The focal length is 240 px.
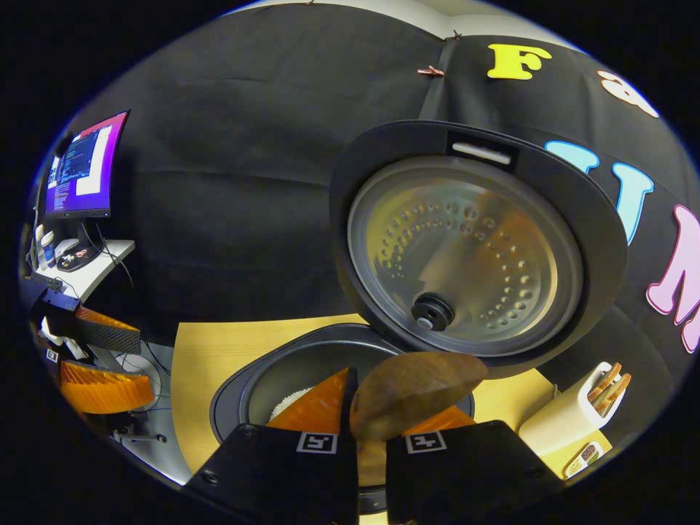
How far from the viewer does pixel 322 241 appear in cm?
113.7

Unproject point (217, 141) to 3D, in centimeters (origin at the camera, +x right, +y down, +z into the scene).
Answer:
(-49.9, -50.3, 64.6)

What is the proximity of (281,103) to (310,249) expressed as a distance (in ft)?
2.657

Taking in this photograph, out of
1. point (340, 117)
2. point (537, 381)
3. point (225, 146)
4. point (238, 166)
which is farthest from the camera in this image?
point (340, 117)

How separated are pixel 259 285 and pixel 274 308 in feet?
0.706

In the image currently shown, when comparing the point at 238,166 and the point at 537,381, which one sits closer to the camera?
the point at 537,381

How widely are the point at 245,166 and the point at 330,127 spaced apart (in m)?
0.419

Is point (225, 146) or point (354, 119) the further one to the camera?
point (354, 119)

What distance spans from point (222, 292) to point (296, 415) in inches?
43.38

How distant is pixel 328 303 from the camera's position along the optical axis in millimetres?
1368

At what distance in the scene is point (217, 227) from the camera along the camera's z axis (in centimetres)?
84.0

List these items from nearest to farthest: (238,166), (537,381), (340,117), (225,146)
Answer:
(537,381)
(225,146)
(238,166)
(340,117)

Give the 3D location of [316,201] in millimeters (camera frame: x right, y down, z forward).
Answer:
(-160, -319, 1042)

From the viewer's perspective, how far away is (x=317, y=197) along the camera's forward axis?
104.3 cm

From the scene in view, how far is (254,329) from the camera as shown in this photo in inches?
18.73

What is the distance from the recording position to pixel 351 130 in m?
0.838

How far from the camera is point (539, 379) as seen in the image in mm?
401

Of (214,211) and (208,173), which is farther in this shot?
(214,211)

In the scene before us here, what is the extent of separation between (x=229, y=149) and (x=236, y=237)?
0.421m

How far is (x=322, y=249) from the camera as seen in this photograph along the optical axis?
1.146 m

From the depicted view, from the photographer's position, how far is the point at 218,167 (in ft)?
2.332

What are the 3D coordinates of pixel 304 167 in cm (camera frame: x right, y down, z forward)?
(-20.6, -47.0, 93.2)

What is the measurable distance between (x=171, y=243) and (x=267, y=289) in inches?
22.53
